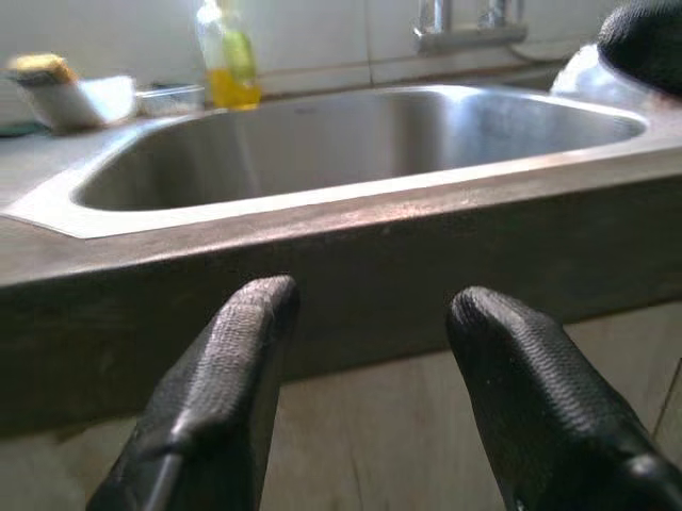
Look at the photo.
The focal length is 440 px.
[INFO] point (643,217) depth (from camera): 0.205 m
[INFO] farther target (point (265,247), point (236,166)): point (236,166)
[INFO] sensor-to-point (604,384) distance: 0.063 m
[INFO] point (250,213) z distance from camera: 0.210 m
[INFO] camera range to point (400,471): 0.286 m
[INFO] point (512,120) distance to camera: 0.495 m
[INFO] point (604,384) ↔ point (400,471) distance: 0.255 m
